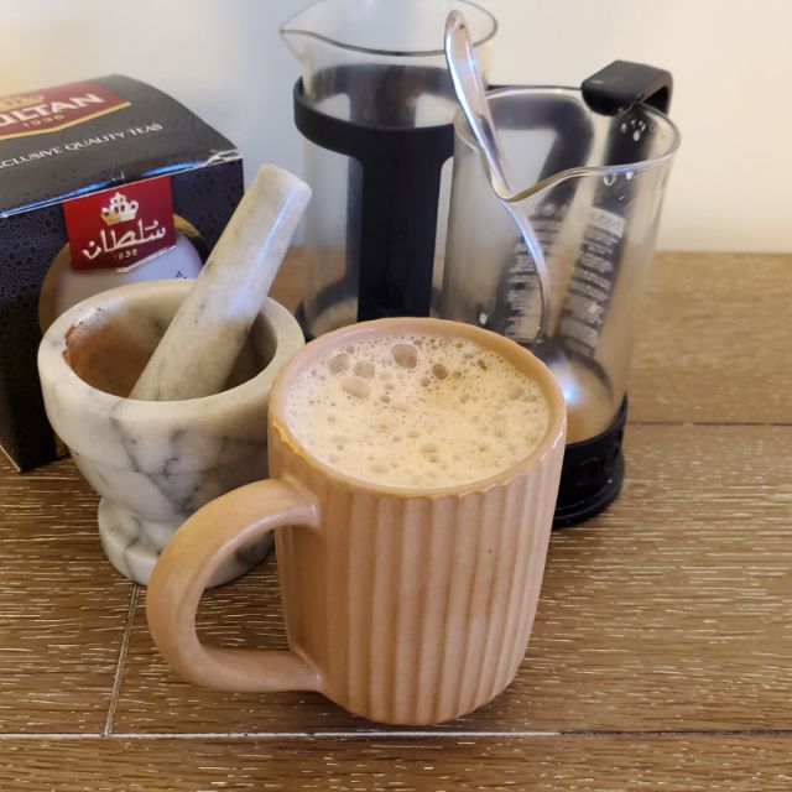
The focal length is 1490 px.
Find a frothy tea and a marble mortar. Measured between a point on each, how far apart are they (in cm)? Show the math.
Frothy tea: at (417, 410), depth ≈ 45.7 cm
Marble mortar: at (157, 433), depth ≈ 46.8 cm
Difference in the image plane ≈ 8.2 cm
Depth difference = 46.8 - 45.7 = 1.1 cm
Distance = √(difference in the image plane² + depth difference²) = √(8.2² + 1.1²) = 8.3 cm
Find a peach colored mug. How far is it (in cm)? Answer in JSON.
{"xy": [376, 568], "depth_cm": 42.1}
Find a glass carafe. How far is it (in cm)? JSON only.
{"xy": [574, 243], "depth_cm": 55.3}
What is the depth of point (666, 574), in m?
0.522
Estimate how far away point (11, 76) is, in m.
0.663
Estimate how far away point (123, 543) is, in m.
0.511
